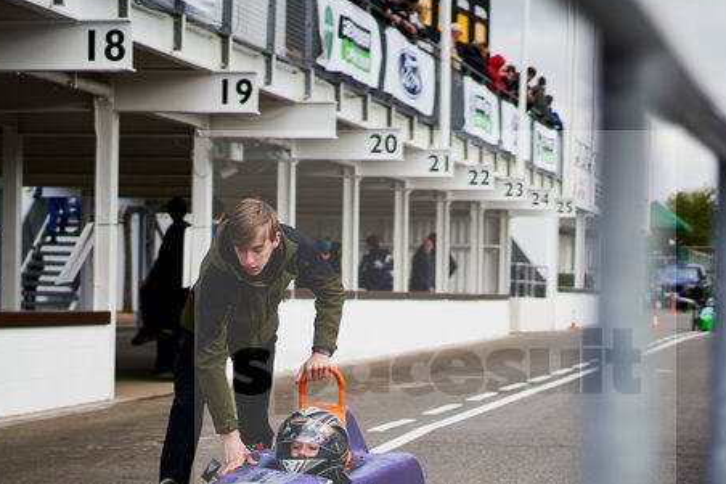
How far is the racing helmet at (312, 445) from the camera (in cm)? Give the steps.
Opposite edges: (312, 406), (313, 474)
Real span ≈ 25.5 cm
Span in pixels = sqrt((313 - 312)^2 + (474 - 406)^2) = 68 px
Focal length ≈ 1560 px
Depth = focal length * real span / span in pixels = 1560 * 25.5 / 68 = 585.0 cm
